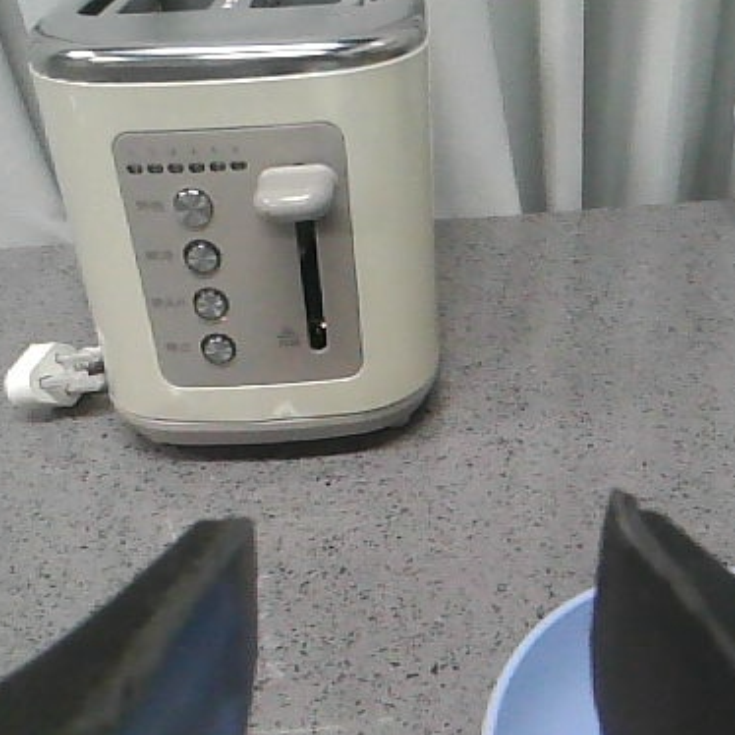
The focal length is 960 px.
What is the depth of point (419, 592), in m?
0.36
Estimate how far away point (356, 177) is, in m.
0.36
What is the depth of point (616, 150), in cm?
64.8
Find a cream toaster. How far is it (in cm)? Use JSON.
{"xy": [232, 89], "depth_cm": 33.4}
